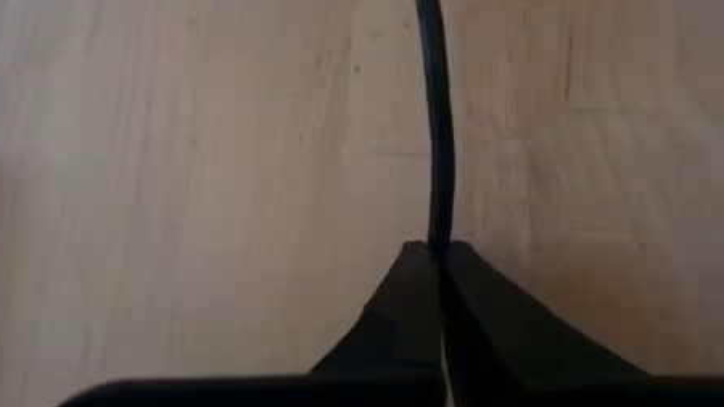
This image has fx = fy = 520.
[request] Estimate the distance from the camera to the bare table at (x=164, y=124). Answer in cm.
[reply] About 14.6 centimetres
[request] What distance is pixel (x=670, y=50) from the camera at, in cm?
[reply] About 10.3 centimetres
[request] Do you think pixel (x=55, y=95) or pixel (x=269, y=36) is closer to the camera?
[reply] Pixel (x=269, y=36)
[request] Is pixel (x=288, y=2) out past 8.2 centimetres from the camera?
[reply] Yes
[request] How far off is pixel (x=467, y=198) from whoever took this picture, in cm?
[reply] About 11.3 centimetres
